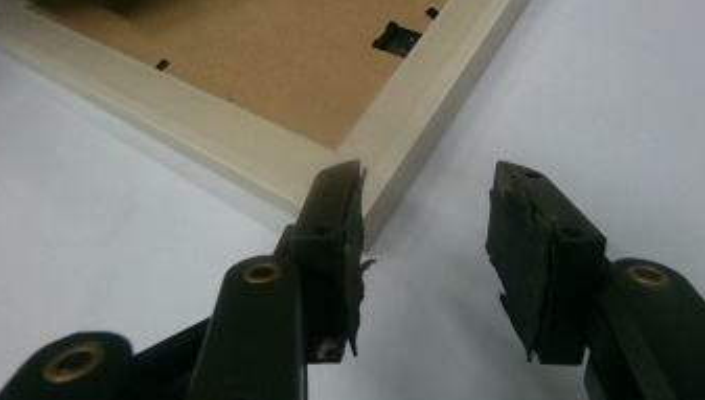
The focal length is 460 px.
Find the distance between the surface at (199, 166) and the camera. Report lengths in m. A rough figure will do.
0.19 meters or so.
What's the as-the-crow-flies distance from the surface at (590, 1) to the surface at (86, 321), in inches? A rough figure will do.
~9 inches
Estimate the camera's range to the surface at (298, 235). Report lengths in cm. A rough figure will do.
It's roughly 7 centimeters from the lens.
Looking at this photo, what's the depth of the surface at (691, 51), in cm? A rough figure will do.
Approximately 16 centimeters.
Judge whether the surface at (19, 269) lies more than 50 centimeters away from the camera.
nope
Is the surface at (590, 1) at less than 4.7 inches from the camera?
nope
